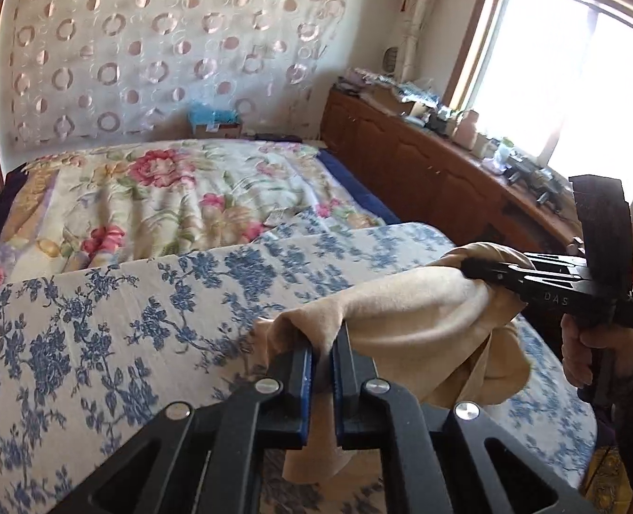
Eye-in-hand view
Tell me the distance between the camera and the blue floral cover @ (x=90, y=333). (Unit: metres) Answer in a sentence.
It's about 0.19 meters away.
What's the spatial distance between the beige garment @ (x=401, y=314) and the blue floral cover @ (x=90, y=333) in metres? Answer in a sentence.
They're about 0.25 meters apart.
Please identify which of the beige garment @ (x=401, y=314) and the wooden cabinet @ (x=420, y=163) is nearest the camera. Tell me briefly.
The beige garment, it seems.
